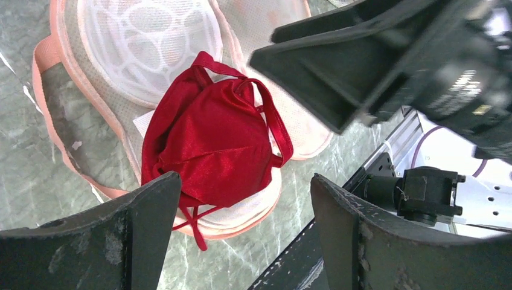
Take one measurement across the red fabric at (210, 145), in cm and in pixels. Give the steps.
Physical size ≈ 14.2 cm
Edge pixels: (162, 99), (258, 191)
Size in pixels = √((258 - 162)² + (191 - 99)²) = 133 px
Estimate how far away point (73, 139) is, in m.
0.24
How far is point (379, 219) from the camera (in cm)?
8.1
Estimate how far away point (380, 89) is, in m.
0.15
